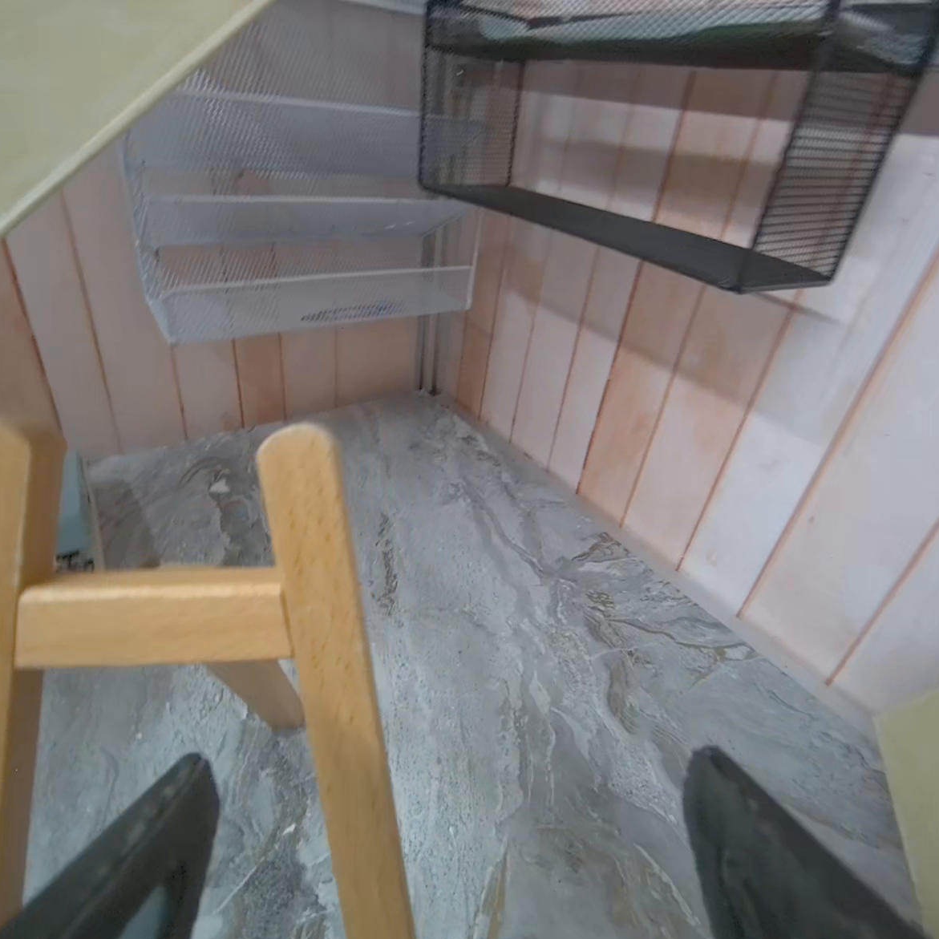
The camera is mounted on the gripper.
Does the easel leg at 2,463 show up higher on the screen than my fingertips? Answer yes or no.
yes
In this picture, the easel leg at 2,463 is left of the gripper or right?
left
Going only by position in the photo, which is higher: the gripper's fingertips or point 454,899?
the gripper's fingertips
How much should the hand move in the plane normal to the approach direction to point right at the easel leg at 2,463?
10.4 cm left, 3.5 cm up
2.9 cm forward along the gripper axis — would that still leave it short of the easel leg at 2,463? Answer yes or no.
yes
